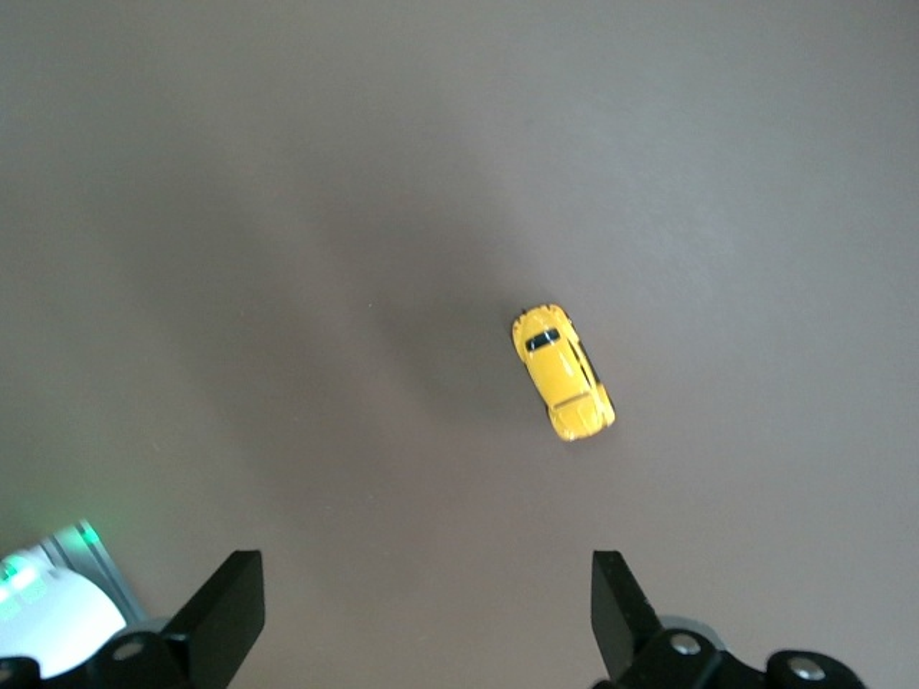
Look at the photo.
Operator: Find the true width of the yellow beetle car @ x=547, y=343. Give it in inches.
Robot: approx. 1.7 in
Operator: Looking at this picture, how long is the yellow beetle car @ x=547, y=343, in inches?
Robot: approx. 4.2 in
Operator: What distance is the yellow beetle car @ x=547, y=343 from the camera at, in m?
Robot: approx. 0.408 m
